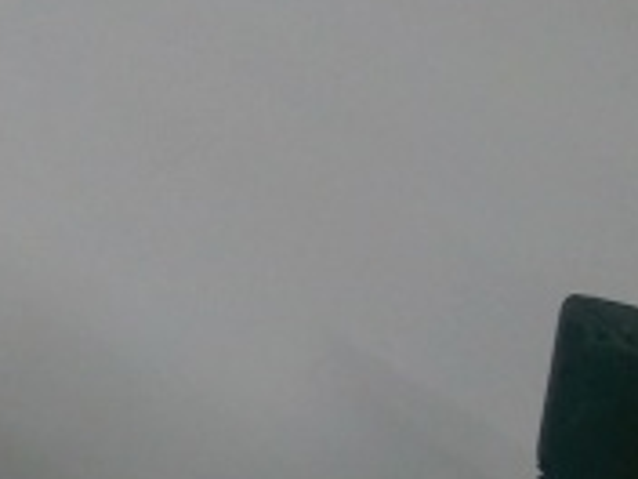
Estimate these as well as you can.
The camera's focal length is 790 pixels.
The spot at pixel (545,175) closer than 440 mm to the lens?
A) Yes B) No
A)
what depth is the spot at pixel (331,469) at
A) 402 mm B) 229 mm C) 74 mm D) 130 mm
D)
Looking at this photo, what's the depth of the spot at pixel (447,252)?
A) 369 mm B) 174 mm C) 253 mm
B)
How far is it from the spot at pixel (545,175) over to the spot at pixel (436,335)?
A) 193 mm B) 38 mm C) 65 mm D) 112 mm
C)
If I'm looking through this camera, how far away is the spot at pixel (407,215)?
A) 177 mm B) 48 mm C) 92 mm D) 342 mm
A)
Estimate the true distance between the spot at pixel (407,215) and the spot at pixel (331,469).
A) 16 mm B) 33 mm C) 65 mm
C)
